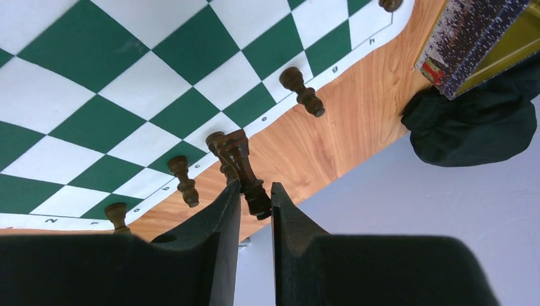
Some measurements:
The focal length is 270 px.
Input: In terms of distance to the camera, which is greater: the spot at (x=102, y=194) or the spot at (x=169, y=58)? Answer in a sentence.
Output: My answer is the spot at (x=102, y=194).
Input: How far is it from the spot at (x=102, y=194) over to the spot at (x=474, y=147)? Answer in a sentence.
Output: I'd say 45.8 centimetres.
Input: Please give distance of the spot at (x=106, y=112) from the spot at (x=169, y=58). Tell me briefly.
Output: roughly 4.8 centimetres
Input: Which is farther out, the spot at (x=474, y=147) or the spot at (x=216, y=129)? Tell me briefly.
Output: The spot at (x=474, y=147).
